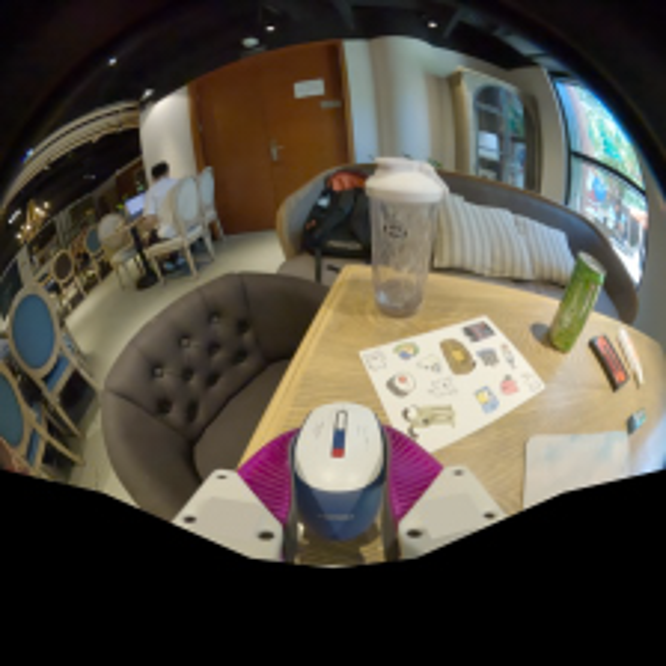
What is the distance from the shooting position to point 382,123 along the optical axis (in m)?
1.946

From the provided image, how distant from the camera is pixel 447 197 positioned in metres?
1.029

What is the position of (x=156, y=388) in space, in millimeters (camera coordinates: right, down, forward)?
(-380, 119, 451)

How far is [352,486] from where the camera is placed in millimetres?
106

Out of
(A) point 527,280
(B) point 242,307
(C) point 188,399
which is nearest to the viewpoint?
(C) point 188,399

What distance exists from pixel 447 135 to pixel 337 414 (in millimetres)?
2869

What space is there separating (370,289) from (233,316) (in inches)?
13.99

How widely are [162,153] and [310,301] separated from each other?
3.568m

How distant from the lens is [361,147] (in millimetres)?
2172

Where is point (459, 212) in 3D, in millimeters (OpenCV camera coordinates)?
(556, -529, 964)

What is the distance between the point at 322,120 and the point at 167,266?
2.309m

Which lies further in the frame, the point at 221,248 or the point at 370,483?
the point at 221,248

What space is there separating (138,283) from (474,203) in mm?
3134

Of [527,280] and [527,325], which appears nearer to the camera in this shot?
[527,325]

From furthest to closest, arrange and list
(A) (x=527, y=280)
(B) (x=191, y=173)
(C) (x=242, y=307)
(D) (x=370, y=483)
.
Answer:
(B) (x=191, y=173)
(A) (x=527, y=280)
(C) (x=242, y=307)
(D) (x=370, y=483)

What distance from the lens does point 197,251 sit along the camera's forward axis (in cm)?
277.7

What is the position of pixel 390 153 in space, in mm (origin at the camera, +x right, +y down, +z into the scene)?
(578, -1804, 2113)

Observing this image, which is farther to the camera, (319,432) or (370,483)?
(319,432)

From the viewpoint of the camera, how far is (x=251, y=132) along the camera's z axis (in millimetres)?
2206

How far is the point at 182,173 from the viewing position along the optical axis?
7.925 feet

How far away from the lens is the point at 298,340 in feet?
2.192

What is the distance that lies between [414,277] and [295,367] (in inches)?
7.68

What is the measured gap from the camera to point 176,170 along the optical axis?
2378 mm
